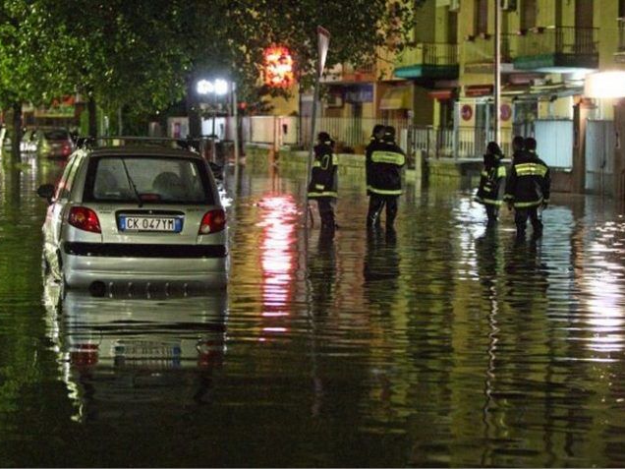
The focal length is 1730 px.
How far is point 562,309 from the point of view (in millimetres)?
15252

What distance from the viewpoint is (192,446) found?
846 centimetres

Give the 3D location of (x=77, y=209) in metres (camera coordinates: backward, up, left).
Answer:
(-14.71, 0.21, 2.00)

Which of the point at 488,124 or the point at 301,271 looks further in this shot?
the point at 488,124

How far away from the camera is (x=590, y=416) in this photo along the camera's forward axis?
957 cm

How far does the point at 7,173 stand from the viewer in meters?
51.9

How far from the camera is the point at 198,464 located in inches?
317

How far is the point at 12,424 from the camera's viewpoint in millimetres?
8957

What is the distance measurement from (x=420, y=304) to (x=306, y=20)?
1628cm

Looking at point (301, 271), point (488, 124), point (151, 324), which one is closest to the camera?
point (151, 324)

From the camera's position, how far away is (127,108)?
2467 inches

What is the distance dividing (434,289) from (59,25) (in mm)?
15497

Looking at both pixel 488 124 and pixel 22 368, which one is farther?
pixel 488 124

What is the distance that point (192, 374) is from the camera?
10.9 m

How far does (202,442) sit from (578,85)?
40.5m

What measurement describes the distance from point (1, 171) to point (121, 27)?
2482 cm

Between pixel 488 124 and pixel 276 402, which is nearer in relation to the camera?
pixel 276 402

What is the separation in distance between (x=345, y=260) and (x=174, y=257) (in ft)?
19.6

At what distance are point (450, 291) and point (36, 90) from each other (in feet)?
119

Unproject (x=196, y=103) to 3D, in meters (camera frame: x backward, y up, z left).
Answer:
(-32.05, 2.42, 2.16)

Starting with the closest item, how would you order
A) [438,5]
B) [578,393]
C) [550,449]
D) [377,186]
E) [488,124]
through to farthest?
[550,449], [578,393], [377,186], [488,124], [438,5]

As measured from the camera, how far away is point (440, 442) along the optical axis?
869 centimetres

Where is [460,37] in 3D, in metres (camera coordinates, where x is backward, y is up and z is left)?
(-59.64, 6.77, -5.09)
